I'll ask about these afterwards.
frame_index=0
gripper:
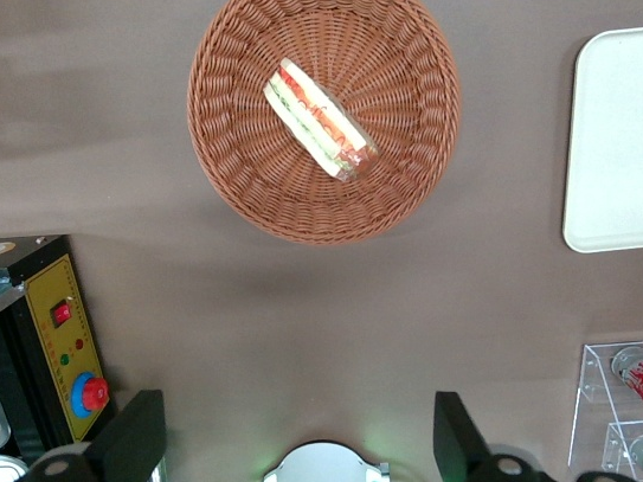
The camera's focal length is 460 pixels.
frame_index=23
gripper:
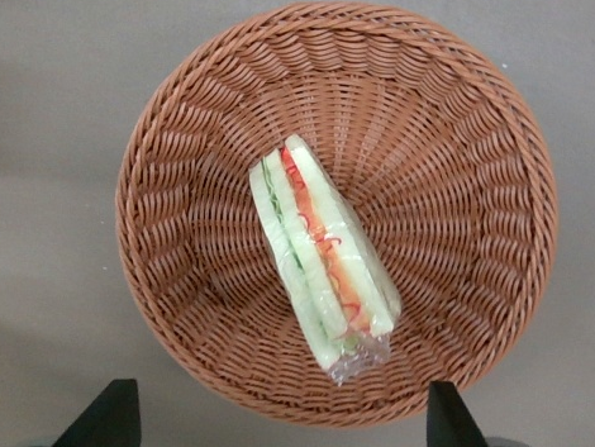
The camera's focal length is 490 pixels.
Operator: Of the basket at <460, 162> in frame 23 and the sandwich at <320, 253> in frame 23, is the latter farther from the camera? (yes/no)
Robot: No.
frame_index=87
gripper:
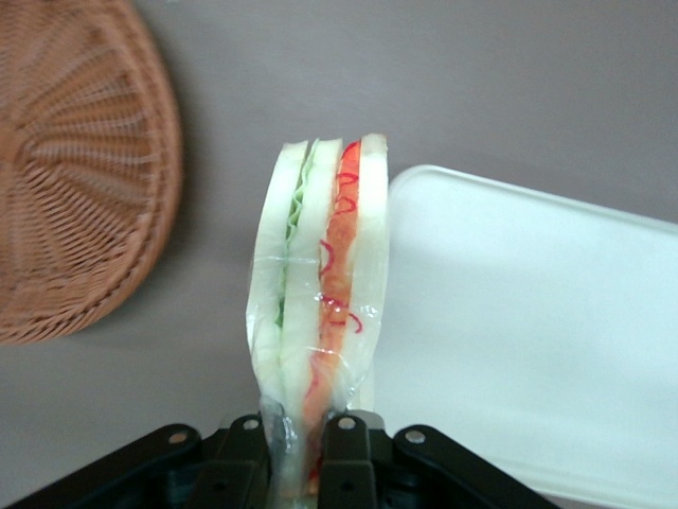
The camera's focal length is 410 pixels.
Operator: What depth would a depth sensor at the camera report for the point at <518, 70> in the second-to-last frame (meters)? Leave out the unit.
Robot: 0.338
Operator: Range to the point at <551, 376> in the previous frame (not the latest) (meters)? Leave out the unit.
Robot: 0.394
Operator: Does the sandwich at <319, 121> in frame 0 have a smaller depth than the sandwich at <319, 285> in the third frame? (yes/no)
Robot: No.
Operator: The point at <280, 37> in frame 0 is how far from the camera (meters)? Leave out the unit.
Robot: 0.510
